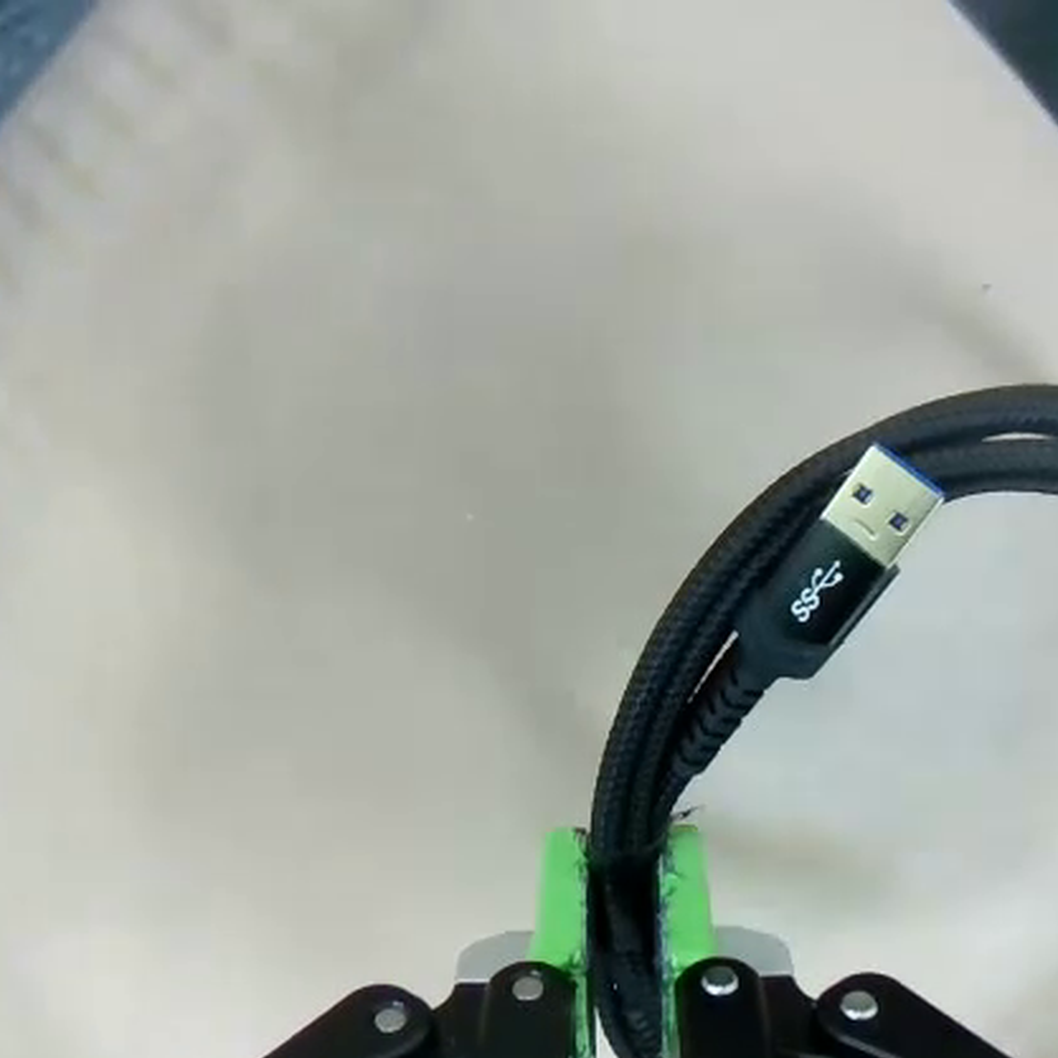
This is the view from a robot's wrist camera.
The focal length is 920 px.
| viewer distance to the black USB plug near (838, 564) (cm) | 11.4 |
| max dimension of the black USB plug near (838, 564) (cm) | 3.4 |
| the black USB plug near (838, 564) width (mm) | 13 |
